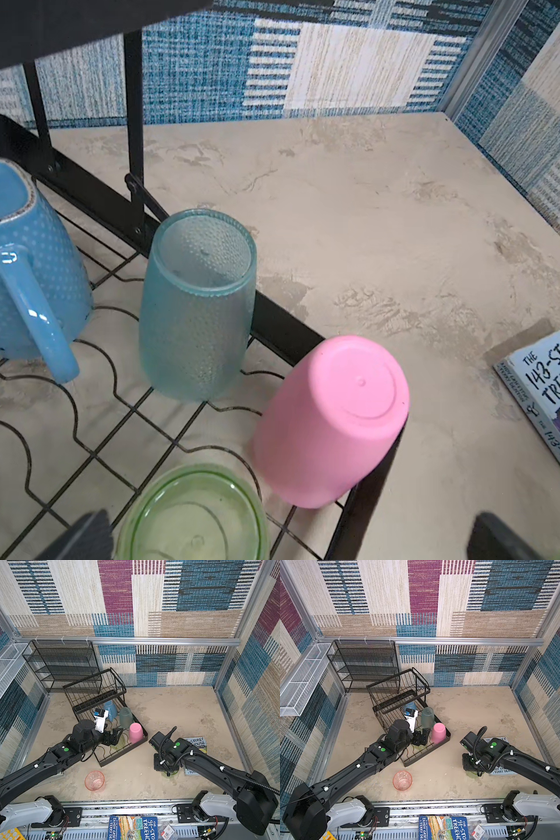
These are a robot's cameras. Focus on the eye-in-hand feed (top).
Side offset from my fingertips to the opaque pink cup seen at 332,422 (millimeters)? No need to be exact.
Roughly 21 millimetres to the right for the opaque pink cup seen at 332,422.
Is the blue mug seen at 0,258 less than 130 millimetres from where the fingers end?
no
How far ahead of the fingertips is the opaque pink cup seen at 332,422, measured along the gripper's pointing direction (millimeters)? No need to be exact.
Something like 90 millimetres.
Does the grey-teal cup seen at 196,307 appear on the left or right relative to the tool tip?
Should be left.
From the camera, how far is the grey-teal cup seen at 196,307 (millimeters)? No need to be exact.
I'd say 208 millimetres.
